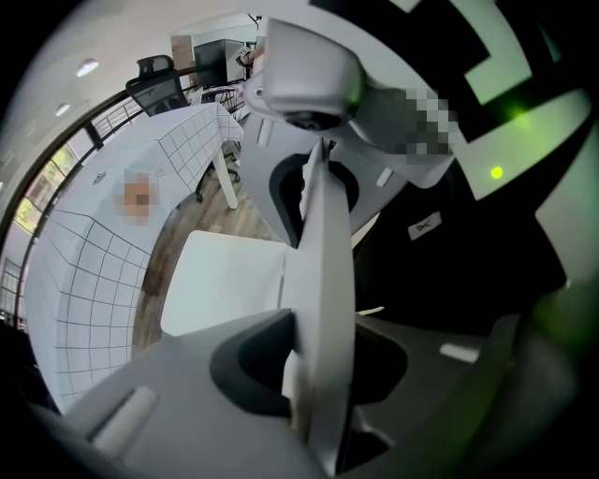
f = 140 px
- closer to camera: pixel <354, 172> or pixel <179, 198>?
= pixel <354, 172>
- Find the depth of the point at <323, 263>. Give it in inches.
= 3.0
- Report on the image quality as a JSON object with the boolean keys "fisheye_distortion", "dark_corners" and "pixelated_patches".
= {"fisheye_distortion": true, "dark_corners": true, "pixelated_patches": true}
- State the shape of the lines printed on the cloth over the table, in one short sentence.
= The lines form a grid of squares.
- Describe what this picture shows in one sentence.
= A fisheye view from a gripper shows its grey and black parts in front of an indoor room with a table under a white grid-patterned cloth, a black office chair and a wood-look floor.
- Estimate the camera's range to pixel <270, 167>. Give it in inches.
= 2.9
